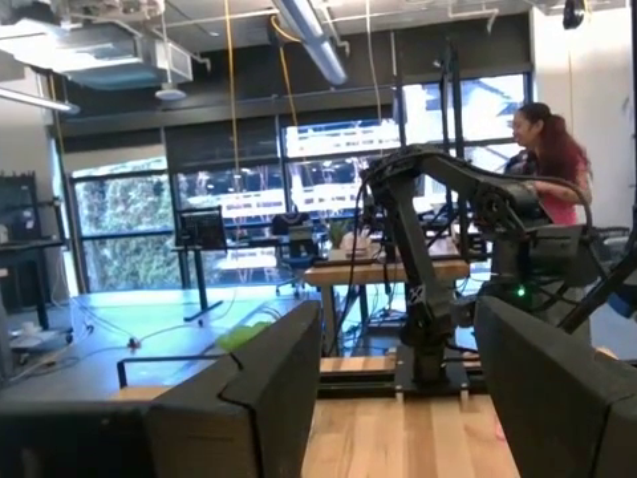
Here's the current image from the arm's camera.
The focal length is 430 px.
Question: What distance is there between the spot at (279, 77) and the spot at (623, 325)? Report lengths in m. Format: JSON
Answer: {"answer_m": 3.70}

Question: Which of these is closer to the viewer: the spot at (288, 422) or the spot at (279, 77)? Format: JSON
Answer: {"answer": "spot at (288, 422)"}

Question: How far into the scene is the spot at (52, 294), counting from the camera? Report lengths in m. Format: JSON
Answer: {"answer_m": 4.03}

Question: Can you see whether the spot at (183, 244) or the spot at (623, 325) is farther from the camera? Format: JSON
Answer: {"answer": "spot at (183, 244)"}

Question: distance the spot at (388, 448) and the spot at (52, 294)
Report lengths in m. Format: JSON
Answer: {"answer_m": 4.24}

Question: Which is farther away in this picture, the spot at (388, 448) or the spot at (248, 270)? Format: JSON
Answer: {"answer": "spot at (248, 270)"}

